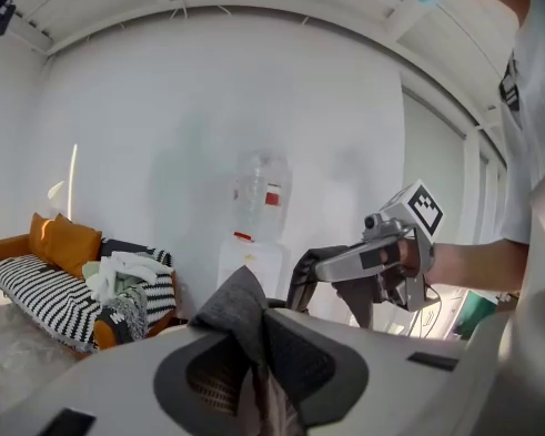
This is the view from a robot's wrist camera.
Q: How far is the spot at pixel (392, 178) from where the picture was taken in cm? Digits only.
A: 118.2
Q: Looking from the camera, how much further away is the spot at pixel (337, 311) than the spot at pixel (265, 280) in cm? Digits only.
A: 43.3
Q: How far away does the spot at pixel (390, 194) sit from the point where this was shot in cm? Digits only.
A: 118.7
Q: Where along the depth axis is the spot at pixel (189, 90), counting from the camera in cm? Digits only.
A: 92.1
Q: What's the camera's distance to the spot at pixel (283, 262) in cm? Digits only.
A: 109.5
Q: I'm checking: the spot at pixel (189, 250) further than 50 centimetres from the camera?
A: yep
Q: Estimate the true distance between the spot at pixel (283, 262) and the spot at pixel (392, 178). Report lengths in cm. Digits only.
A: 105.5
